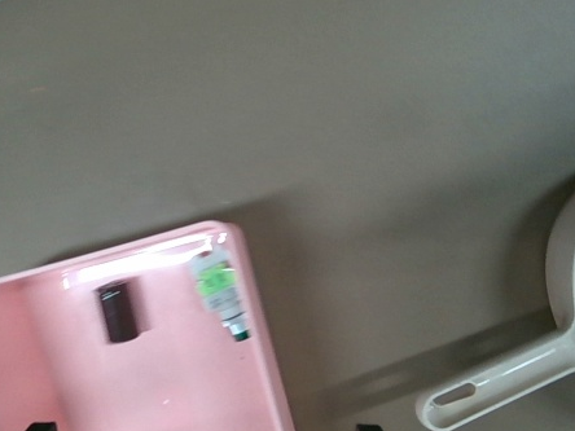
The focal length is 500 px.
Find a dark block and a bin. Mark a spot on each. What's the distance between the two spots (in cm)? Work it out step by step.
Dark block: pixel (117, 312), depth ≈ 44.7 cm
Bin: pixel (0, 361), depth ≈ 43.4 cm
Difference across the image ≈ 10.7 cm
Depth difference = 44.7 − 43.4 = 1.3 cm
Total distance = √(difference across the image² + depth difference²) = √(10.7² + 1.3²) = 10.8 cm
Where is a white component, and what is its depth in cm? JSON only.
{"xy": [220, 291], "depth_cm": 41.9}
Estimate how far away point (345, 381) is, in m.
0.446
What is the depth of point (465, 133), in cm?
39.6
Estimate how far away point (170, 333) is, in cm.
46.1
